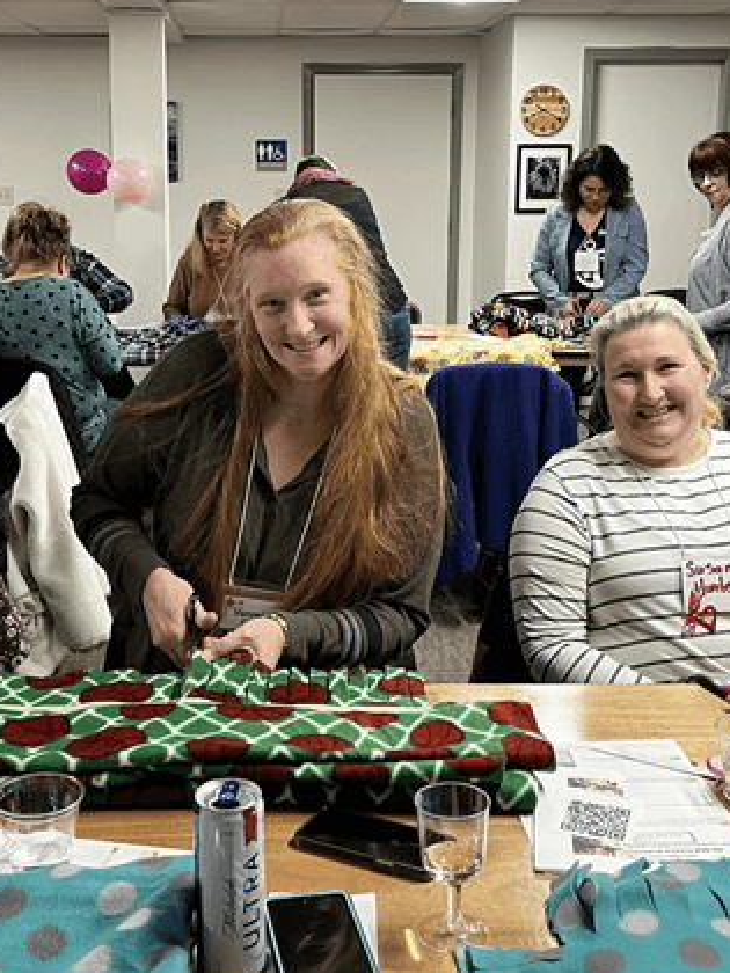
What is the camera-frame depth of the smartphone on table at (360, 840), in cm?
120.1
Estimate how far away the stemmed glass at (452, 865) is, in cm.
108.9
